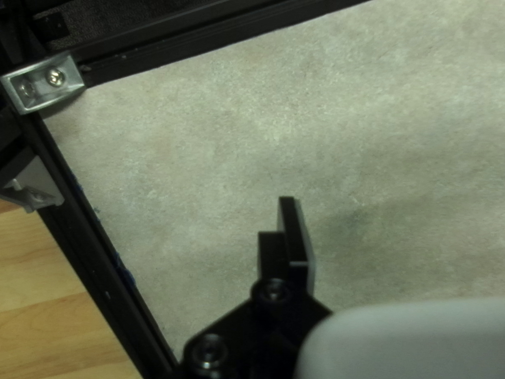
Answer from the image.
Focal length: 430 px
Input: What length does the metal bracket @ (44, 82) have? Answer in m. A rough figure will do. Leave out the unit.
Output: 0.03
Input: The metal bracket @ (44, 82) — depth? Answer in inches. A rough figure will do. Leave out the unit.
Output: 8
